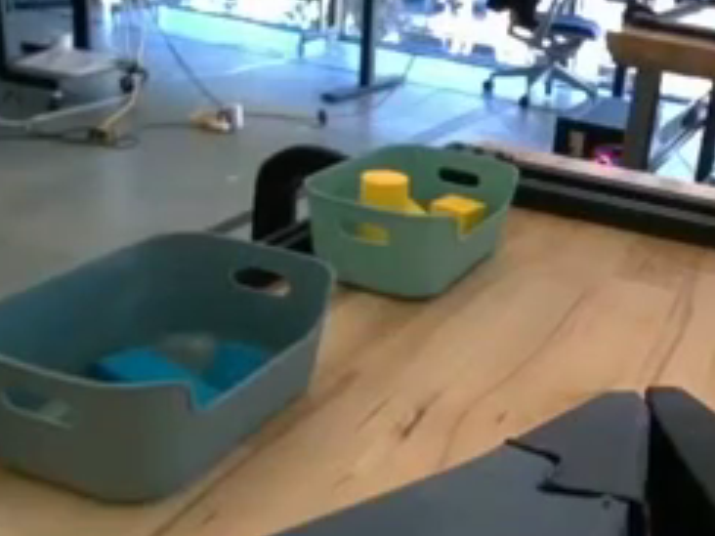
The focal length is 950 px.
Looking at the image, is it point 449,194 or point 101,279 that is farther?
point 449,194

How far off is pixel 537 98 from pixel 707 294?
4.43m

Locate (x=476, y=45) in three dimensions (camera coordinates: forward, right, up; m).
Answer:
(4.846, 0.613, 1.140)

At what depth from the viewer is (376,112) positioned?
175.65 inches

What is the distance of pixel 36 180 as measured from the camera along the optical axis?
137.29 inches

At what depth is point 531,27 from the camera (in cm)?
454.8

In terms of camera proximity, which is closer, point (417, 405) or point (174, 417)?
point (174, 417)

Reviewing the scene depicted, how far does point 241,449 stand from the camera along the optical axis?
1.433 feet

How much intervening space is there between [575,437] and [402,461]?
0.35 m

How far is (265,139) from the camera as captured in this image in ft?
13.37

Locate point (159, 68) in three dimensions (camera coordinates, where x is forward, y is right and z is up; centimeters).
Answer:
(487.7, -92.6, 96.5)

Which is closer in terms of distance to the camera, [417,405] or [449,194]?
[417,405]

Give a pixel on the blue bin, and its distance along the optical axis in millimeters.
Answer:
(150, 352), 493 millimeters

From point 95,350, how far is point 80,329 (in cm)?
1.4

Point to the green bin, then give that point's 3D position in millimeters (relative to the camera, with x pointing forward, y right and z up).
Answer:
(399, 218), at (576, 27, 30)

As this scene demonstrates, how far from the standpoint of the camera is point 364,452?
43.6 centimetres

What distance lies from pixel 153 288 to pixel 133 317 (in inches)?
0.72

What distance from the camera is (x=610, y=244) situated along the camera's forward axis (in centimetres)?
71.2

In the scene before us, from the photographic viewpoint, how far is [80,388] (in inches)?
14.49
